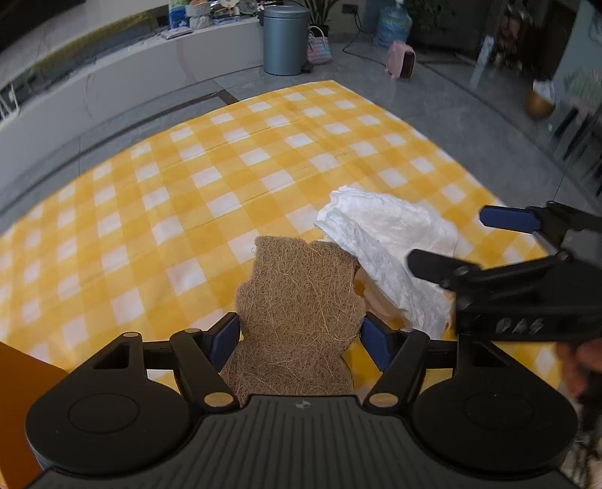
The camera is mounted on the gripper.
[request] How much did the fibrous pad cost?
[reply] Can't tell from the photo.
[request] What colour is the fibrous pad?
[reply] The fibrous pad is brown.
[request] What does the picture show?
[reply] A gripper's black jaws are around a brown fibrous pad on a checked tablecloth, with a crumpled white item beside it and another black gripper at the right.
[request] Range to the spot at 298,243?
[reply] 15.5 cm
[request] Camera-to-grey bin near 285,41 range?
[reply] 117.3 cm
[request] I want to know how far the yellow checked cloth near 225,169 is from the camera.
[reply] 30.8 cm
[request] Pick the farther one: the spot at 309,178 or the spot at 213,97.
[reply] the spot at 213,97
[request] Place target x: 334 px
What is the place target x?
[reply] 334 px
